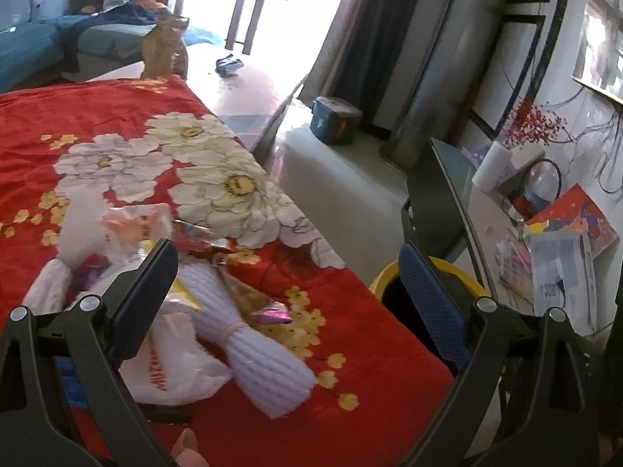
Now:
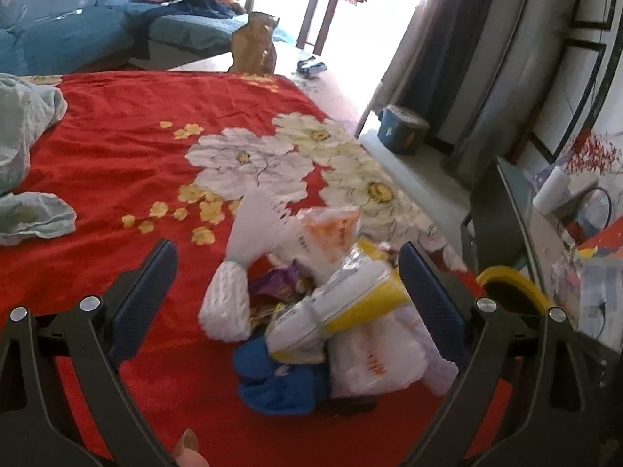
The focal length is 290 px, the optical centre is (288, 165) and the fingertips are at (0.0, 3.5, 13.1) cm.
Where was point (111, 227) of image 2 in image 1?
out of view
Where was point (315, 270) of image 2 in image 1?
[116, 266]
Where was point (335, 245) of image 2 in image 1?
[131, 240]
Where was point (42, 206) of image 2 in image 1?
out of view
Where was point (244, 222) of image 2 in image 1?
[71, 224]
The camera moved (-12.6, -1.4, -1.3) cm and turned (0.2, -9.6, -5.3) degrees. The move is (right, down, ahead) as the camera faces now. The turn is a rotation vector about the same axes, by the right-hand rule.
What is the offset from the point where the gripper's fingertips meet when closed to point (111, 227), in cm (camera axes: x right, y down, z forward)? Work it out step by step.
Same point in image 1: out of view, so can't triangulate
Estimated depth ≈ 22.9 cm
Right of the camera ≈ -16.5 cm
Down from the camera ≈ 5.8 cm
Offset = (right, down, depth) - fingertips = (-16.5, 5.8, 22.9) - (0.0, 3.5, 13.1) = (-16.5, 2.3, 9.8) cm
Would the fingertips close on that exact spot? no
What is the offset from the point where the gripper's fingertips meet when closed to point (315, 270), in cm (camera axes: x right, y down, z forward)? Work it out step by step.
Same point in image 1: (116, 266)
Lens distortion: too large to triangulate
Estimated depth ≈ 21.5 cm
Right of the camera ≈ 2.1 cm
Down from the camera ≈ 8.2 cm
Offset = (right, down, depth) - fingertips = (2.1, 8.2, 21.5) - (0.0, 3.5, 13.1) = (2.1, 4.7, 8.4) cm
Would the fingertips close on that exact spot? no
